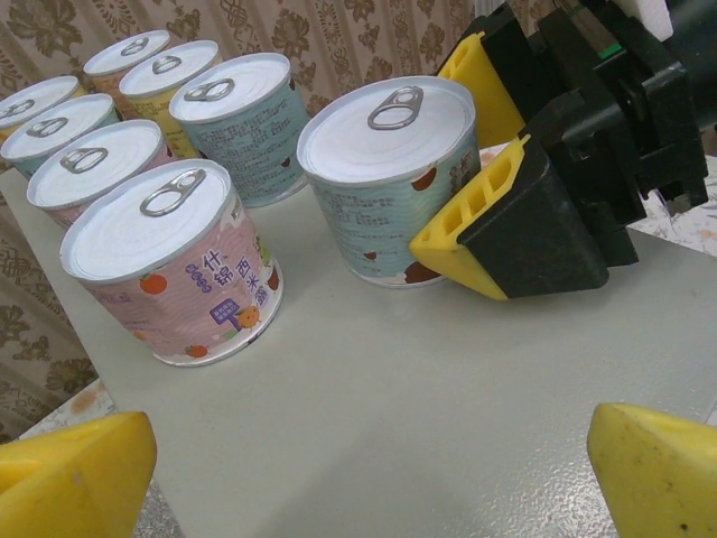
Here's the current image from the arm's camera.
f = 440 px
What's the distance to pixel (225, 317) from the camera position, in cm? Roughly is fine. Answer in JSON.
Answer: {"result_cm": 19}
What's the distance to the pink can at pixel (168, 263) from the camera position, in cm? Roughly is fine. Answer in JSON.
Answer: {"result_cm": 16}
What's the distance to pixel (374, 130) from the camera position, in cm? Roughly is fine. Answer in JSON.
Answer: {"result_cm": 18}
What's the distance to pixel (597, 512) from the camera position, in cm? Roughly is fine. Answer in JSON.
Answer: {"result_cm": 12}
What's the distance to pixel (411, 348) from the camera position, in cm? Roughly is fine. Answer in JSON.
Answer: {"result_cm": 18}
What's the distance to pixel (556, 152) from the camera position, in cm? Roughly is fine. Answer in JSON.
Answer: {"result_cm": 13}
